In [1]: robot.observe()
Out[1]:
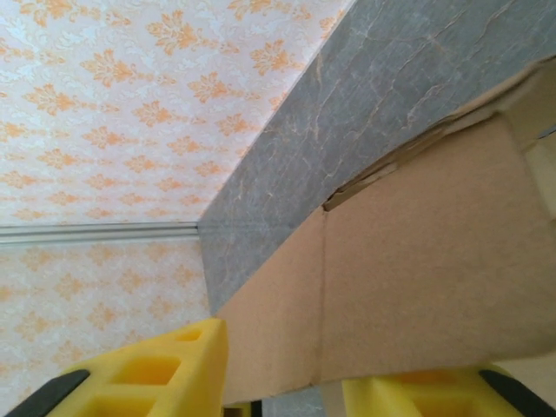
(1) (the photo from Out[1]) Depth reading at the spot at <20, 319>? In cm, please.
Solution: around 66.6 centimetres
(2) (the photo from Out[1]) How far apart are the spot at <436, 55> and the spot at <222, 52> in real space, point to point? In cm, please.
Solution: around 25.4 centimetres
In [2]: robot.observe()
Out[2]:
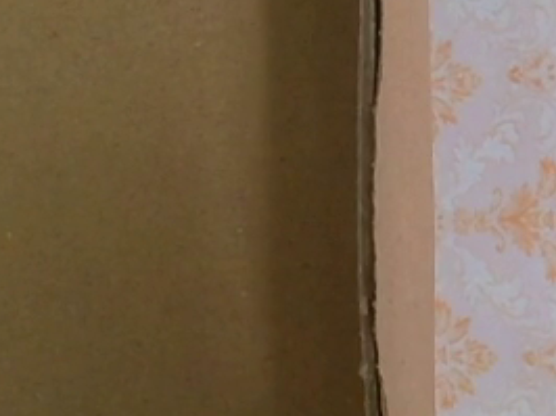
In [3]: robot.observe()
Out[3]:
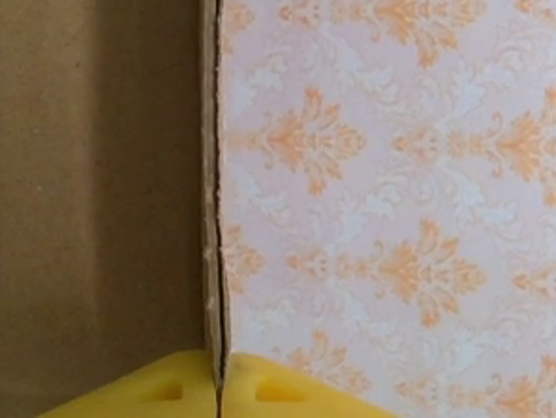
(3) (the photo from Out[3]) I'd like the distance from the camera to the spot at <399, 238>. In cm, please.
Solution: around 41.6 centimetres
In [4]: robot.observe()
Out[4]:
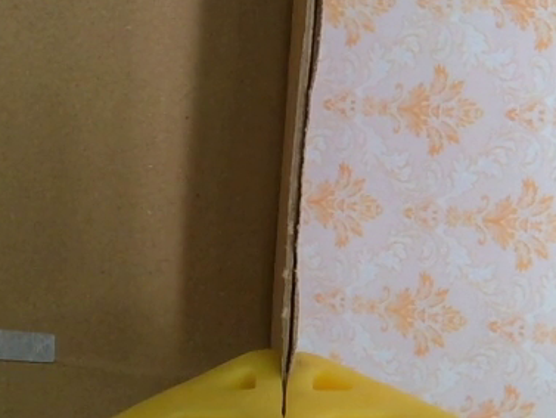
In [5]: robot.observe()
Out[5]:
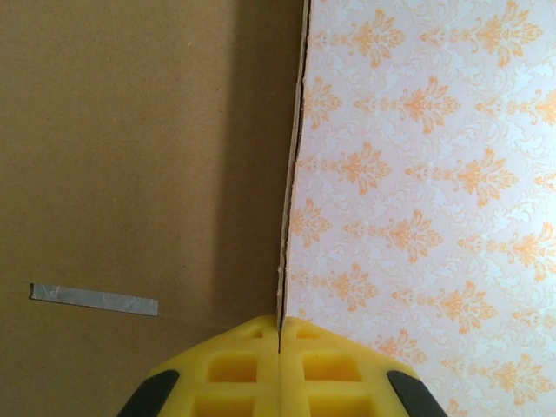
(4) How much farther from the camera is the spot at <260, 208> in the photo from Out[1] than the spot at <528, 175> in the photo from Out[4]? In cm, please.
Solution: 17.4 centimetres
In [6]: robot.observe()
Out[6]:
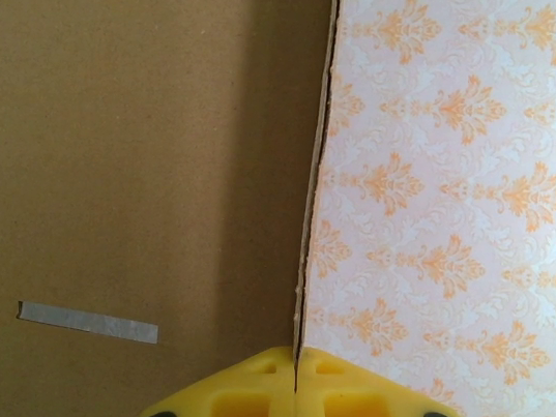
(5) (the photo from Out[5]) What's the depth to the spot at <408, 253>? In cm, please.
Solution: around 38.6 centimetres
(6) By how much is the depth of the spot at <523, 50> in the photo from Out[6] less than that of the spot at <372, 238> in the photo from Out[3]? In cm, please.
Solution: 8.6 centimetres
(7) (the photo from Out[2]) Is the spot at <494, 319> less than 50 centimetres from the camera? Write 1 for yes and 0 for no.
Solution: 1
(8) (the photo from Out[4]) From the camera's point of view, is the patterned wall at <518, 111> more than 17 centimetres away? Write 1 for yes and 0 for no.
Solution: 1
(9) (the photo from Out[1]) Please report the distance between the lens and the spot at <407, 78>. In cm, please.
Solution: around 29.9 centimetres
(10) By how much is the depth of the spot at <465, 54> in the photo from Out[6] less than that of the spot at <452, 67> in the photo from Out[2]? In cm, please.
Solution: 5.4 centimetres
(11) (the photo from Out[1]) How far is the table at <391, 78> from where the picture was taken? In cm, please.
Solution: around 31.5 centimetres
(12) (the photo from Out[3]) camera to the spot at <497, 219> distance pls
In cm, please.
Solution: around 39.9 centimetres
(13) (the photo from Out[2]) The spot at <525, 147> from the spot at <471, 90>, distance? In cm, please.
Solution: around 4.0 centimetres
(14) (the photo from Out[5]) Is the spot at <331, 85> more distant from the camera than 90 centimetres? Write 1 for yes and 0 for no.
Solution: 0
